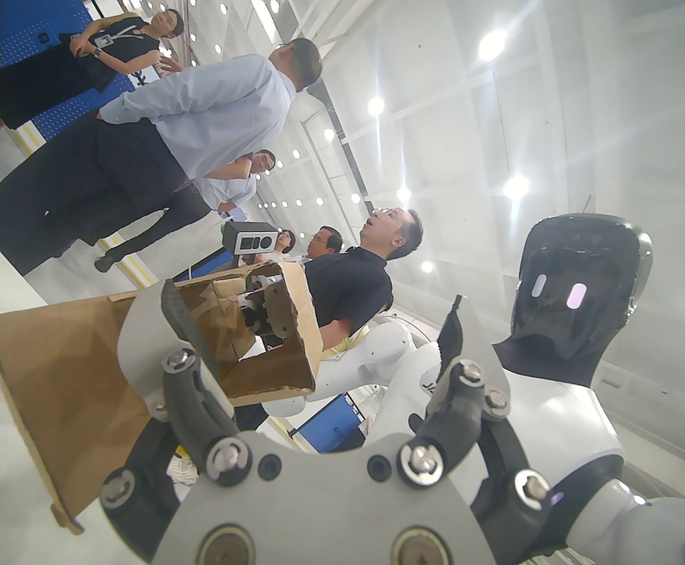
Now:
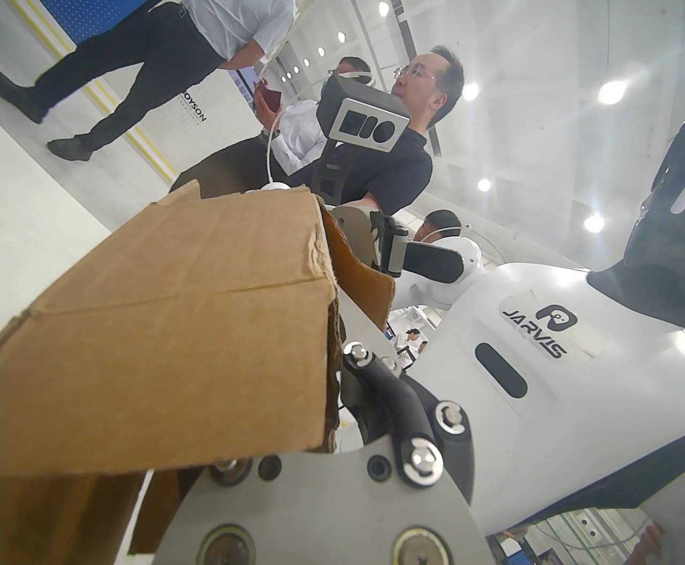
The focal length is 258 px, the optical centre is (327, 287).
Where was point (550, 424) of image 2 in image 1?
[466, 477]
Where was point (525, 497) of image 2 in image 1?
hidden
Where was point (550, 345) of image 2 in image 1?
hidden
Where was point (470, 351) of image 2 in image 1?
[403, 422]
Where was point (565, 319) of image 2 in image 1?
hidden
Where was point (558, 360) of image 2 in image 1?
hidden
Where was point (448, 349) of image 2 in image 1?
[388, 423]
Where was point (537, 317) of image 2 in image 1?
hidden
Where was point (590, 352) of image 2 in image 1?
hidden
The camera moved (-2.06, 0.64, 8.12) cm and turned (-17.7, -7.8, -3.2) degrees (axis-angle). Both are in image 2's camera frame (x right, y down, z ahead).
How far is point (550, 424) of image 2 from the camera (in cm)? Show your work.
Same point in image 1: (466, 477)
Lens distortion: too large to triangulate
Depth by eye: about 22.2 cm
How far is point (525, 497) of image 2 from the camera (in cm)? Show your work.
Same point in image 1: hidden, so can't triangulate
Depth by eye: about 23.6 cm
